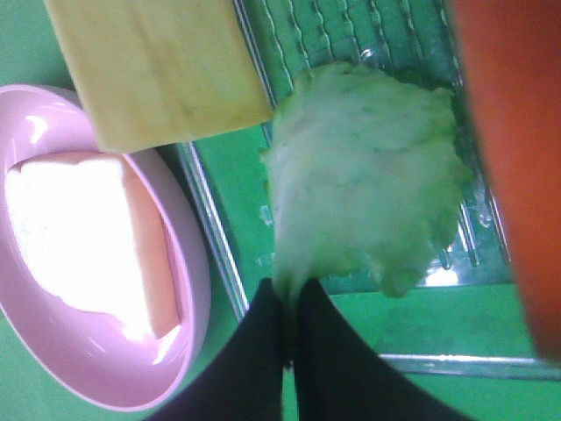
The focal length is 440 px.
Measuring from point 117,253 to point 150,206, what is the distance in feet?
0.111

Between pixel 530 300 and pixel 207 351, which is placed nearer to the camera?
pixel 530 300

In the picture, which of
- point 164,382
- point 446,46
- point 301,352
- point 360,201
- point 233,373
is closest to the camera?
point 233,373

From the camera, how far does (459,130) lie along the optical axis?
0.528 feet

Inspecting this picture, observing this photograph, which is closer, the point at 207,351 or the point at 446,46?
the point at 446,46

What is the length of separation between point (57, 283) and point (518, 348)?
26.6cm

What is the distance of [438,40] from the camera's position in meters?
0.159

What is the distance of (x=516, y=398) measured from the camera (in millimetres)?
179

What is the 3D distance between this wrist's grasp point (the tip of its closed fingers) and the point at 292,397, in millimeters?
147

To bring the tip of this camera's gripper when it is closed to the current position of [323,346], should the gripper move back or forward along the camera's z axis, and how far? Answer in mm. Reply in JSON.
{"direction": "back", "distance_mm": 38}

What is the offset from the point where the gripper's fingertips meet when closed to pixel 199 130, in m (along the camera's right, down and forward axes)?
(-0.032, -0.056, 0.049)

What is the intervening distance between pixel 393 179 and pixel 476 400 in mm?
124

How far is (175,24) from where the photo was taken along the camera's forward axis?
6.68 inches

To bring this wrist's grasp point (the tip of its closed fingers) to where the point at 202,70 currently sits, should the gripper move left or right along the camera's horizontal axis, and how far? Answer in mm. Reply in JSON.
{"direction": "left", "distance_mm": 31}

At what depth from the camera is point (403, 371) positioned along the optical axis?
7.97 inches

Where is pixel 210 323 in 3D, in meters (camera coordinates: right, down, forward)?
(-0.041, 0.077, 0.261)

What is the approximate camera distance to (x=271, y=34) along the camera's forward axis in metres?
0.193

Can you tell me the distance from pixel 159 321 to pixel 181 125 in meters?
0.138

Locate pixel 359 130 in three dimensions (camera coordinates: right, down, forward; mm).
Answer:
(24, -20, 135)

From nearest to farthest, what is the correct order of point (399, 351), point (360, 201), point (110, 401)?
point (360, 201) < point (399, 351) < point (110, 401)

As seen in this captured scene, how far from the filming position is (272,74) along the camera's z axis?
19.7 cm

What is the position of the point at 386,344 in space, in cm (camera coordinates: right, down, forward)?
(4.9, 6.9, 20.3)

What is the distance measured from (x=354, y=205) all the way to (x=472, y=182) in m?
0.070

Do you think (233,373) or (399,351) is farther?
(399,351)

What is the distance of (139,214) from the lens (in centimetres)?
23.8

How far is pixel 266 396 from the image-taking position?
0.220 feet

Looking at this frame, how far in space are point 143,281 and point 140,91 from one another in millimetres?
129
